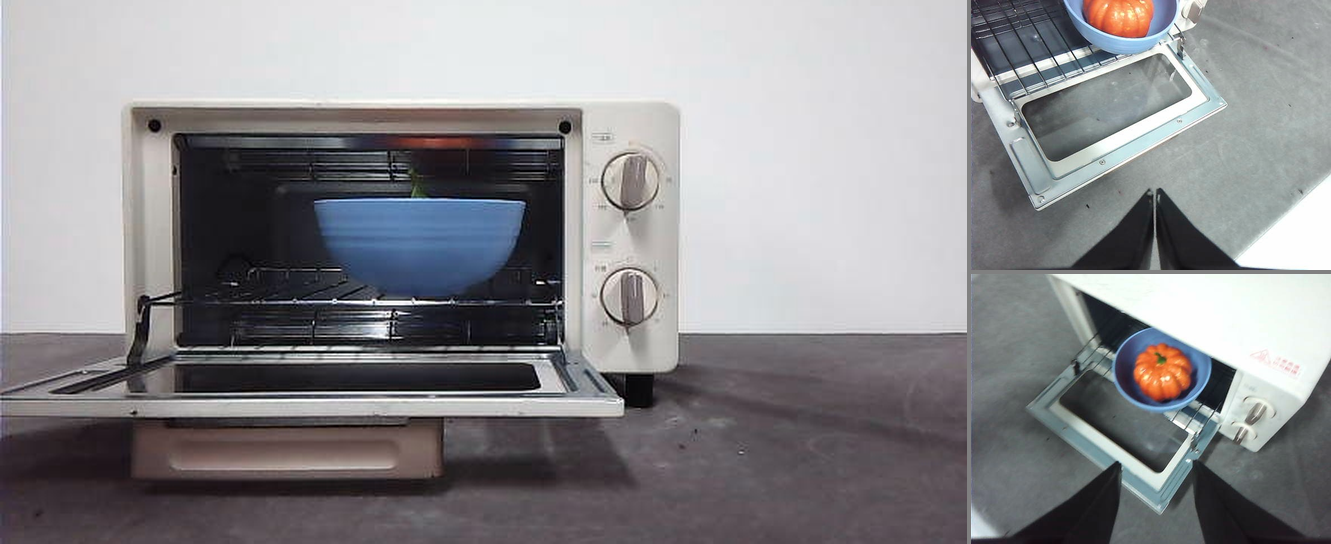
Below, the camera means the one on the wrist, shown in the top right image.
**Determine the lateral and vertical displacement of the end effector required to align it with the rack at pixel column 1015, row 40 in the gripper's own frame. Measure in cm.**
Jog 19.1 centimetres left and 7.0 centimetres up.

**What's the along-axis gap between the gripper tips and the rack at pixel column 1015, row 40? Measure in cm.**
Around 26.9 centimetres to go.

